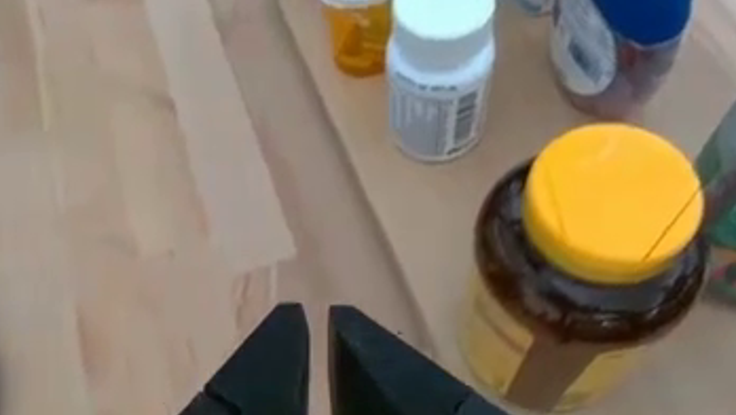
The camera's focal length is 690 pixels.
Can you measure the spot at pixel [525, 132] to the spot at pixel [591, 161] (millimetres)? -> approx 170 mm
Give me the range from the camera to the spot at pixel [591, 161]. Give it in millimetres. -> 216 mm or so.
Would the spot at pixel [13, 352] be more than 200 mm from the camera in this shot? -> Yes
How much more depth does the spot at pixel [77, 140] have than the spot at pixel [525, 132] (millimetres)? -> Just about 70 mm.
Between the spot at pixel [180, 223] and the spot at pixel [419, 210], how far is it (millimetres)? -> Close to 151 mm.
